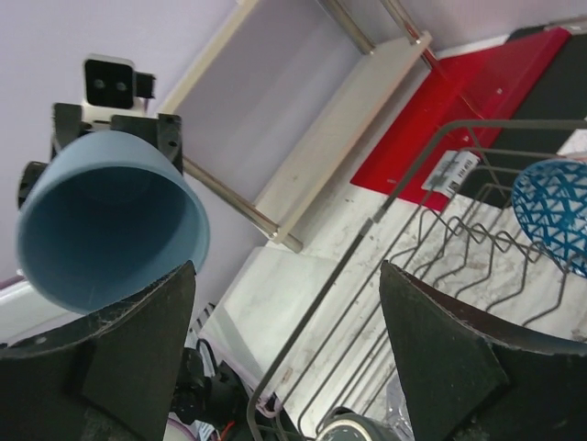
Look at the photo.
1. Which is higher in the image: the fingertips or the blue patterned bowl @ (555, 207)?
The blue patterned bowl @ (555, 207)
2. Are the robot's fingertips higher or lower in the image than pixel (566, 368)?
Higher
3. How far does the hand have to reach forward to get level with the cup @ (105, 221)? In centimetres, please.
6.7cm
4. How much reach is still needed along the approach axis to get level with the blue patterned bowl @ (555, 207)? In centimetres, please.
14.0cm
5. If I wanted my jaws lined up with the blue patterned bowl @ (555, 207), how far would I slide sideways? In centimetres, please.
Right by 24.6cm
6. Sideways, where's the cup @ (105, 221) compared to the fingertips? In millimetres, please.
Left by 116mm
